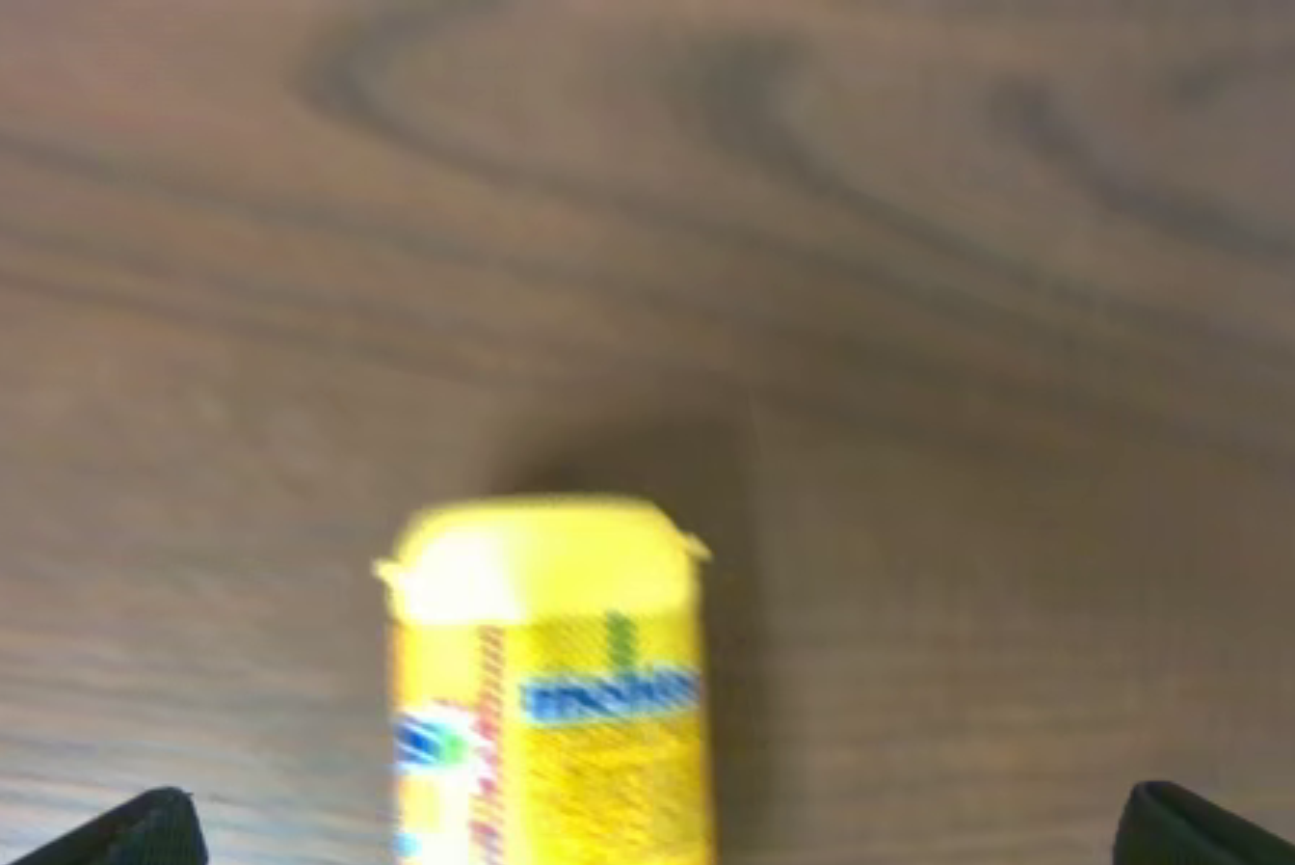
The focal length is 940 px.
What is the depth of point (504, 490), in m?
0.213
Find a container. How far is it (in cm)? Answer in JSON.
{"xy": [547, 655], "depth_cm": 15.5}
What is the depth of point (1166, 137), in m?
0.230
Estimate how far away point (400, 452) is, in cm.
21.3
